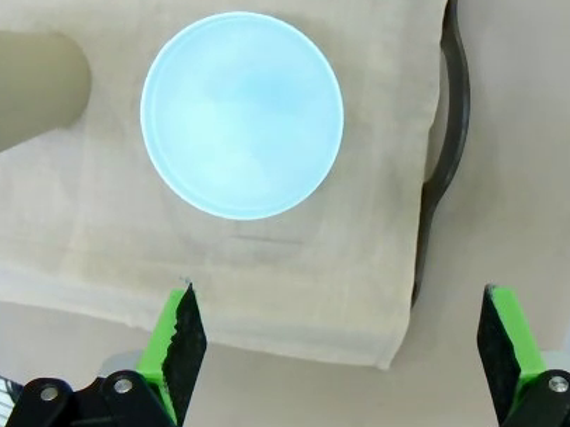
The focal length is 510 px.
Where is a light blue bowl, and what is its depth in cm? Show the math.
Pixel: (240, 103)
Edges: (242, 13), (242, 219)
Size in the image = 219 - 13 = 206 px
Actual size ≈ 11.2 cm
Depth = focal length × actual size / size in the image = 510 × 11.2 / 206 = 27.7 cm
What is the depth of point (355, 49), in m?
0.308
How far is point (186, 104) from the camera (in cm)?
27.5
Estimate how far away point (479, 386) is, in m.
0.359
